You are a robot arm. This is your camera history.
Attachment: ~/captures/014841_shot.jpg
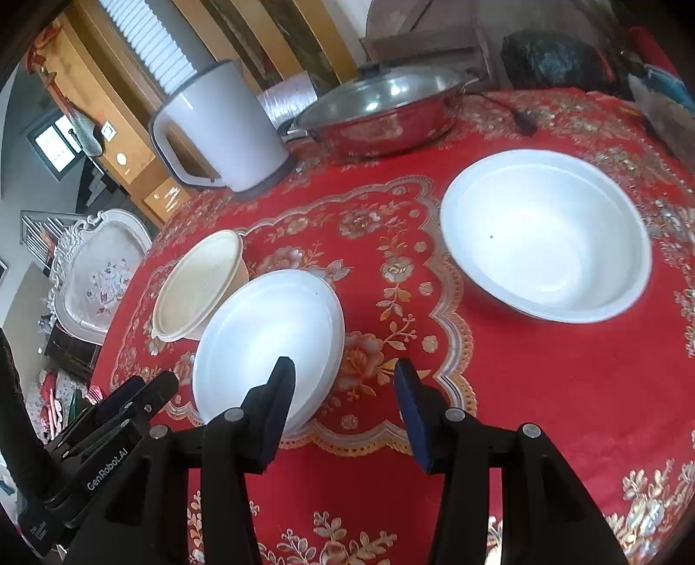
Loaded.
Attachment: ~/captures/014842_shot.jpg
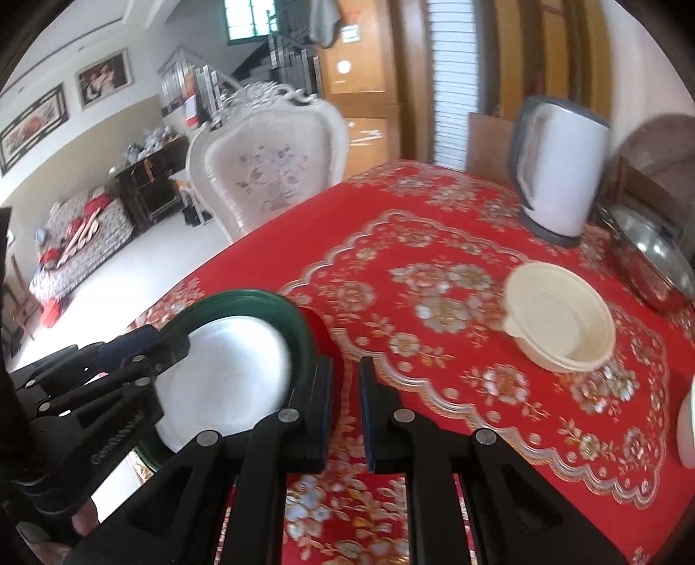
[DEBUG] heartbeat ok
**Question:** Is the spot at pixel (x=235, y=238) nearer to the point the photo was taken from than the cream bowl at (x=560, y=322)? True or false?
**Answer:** false

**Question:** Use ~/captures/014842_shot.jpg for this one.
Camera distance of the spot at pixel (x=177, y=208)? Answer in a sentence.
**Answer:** It's 2.649 meters away.

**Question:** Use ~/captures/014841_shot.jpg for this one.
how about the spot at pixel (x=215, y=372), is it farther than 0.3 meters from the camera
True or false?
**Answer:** false

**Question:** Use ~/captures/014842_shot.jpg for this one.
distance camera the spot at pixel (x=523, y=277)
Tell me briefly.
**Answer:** 0.250 meters or so.

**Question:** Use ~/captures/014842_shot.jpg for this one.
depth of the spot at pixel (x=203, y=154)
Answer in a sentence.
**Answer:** The depth is 0.600 meters.

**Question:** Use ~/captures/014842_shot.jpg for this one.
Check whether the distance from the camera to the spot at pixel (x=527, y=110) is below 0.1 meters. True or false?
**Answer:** false

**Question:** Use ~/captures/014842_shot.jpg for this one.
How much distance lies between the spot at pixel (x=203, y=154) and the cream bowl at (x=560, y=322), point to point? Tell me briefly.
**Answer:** approx 0.857 meters

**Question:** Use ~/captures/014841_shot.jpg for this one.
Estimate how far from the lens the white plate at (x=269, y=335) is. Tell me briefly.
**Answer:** 0.217 meters from the camera.

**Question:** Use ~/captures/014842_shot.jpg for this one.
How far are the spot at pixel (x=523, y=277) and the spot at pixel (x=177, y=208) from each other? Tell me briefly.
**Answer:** Around 3.420 meters.

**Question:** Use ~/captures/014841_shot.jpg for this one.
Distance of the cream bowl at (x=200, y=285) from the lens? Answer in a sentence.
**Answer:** I'd say 0.317 meters.

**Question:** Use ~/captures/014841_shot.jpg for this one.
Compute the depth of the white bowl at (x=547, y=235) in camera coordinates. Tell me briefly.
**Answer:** 0.167 meters from the camera.

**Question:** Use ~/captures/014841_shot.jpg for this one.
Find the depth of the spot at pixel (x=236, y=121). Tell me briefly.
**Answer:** Somewhere near 0.328 meters.

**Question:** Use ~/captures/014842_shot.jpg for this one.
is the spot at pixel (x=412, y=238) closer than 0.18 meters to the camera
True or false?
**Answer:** false

